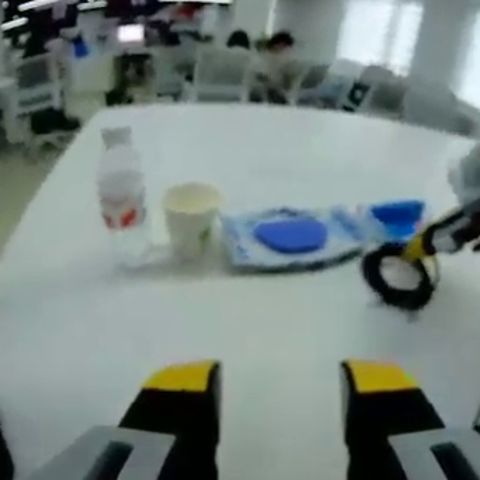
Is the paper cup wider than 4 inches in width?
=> No
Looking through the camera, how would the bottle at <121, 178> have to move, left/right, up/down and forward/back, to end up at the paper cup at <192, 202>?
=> 2.3 inches to the right; 0.7 inches down; 2.9 inches forward
